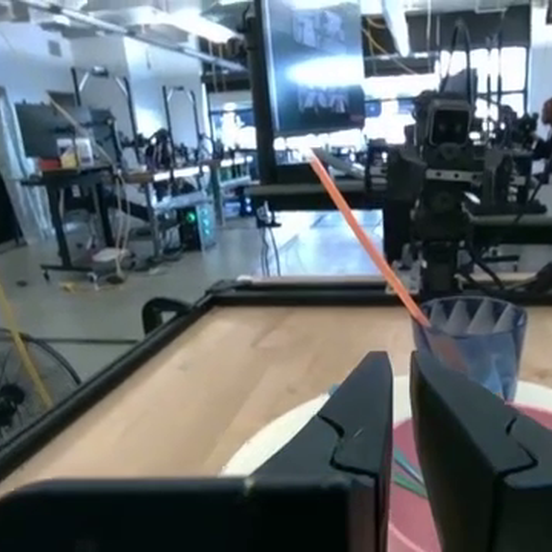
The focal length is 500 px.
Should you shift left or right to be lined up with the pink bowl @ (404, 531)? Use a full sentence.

The pink bowl @ (404, 531) lies to the gripper's right.

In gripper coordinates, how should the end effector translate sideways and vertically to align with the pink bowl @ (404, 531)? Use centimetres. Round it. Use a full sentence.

In gripper coordinates, pointing the fingers straight at the pink bowl @ (404, 531) calls for a shift of 2 centimetres right and 14 centimetres down.

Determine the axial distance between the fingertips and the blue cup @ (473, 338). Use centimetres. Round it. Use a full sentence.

For the fingertips to be even with the blue cup @ (473, 338), the arm must advance 22 centimetres.

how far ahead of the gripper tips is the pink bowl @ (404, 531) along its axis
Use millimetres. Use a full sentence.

In the gripper's forward direction, the gap from the tips to the pink bowl @ (404, 531) measures 85 millimetres.

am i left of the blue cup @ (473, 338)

Yes

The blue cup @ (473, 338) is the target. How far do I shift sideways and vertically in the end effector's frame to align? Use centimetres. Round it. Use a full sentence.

The sideways and vertical offset from the gripper's axis to the blue cup @ (473, 338) is 8 centimetres right and 10 centimetres down.

